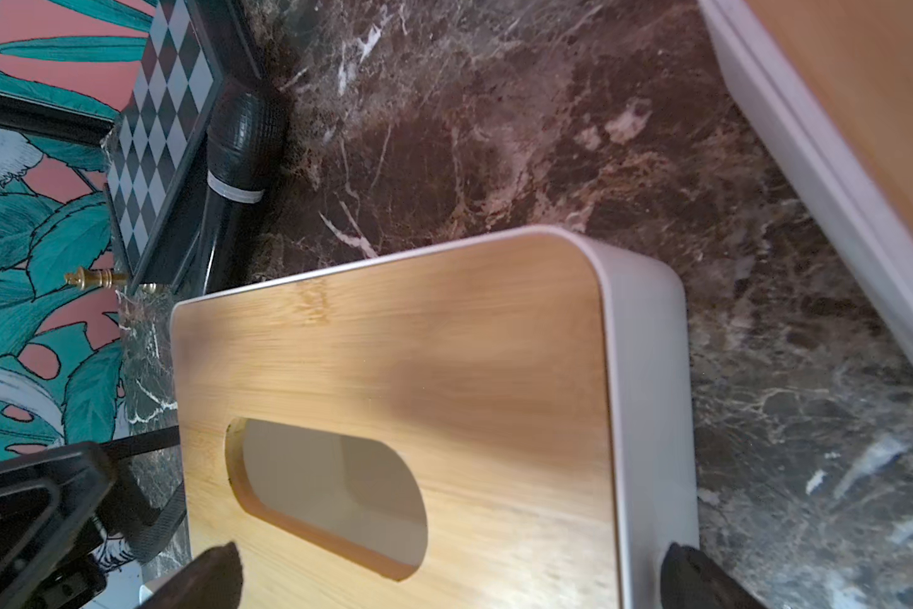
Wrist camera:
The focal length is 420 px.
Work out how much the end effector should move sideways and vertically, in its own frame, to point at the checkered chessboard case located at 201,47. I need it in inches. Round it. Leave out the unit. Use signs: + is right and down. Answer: [-7, -5]
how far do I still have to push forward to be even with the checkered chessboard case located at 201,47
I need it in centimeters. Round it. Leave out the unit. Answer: 27
